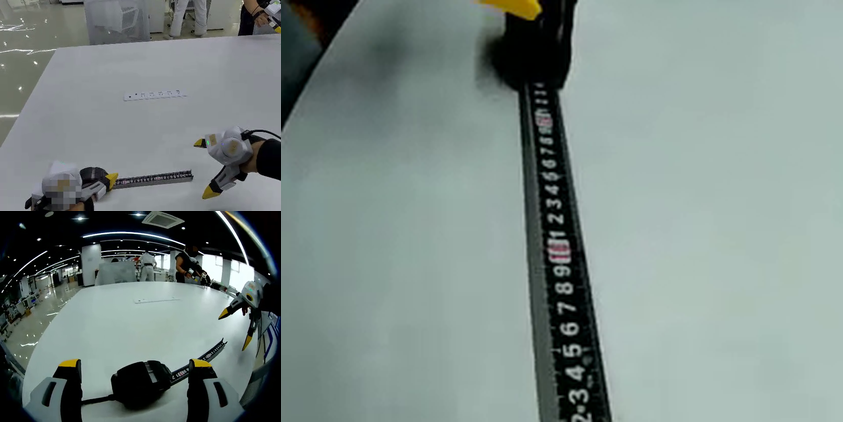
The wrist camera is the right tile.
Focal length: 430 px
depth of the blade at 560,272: 18.7 centimetres
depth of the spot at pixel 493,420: 15.9 centimetres
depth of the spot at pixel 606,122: 26.4 centimetres
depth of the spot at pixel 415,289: 19.3 centimetres
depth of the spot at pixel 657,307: 19.3 centimetres
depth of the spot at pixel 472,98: 27.3 centimetres
